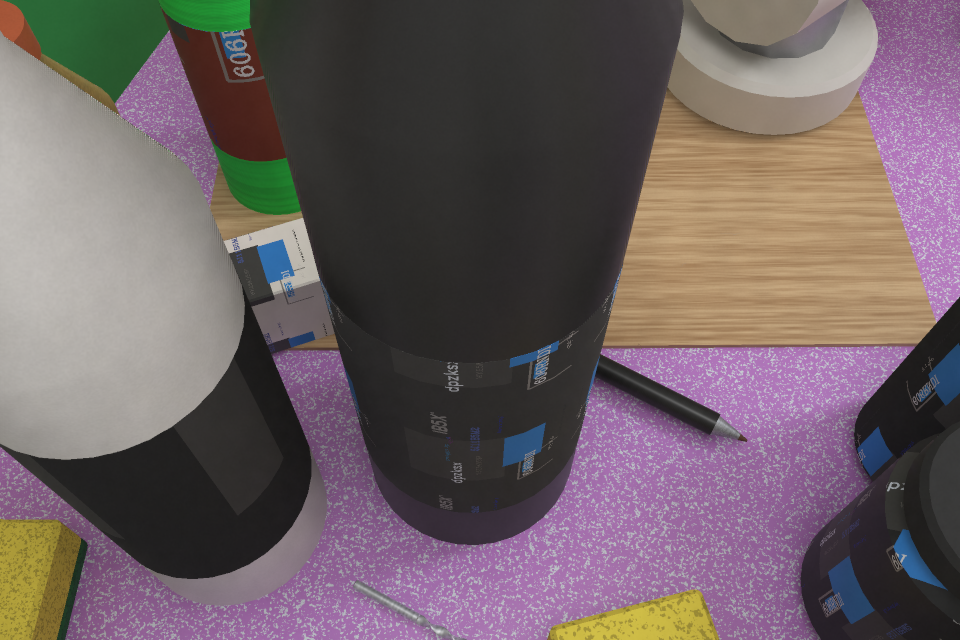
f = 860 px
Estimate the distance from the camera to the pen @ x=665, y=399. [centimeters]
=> 37.1
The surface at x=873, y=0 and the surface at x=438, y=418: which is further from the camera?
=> surface at x=873, y=0
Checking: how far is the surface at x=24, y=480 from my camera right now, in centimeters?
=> 36.4
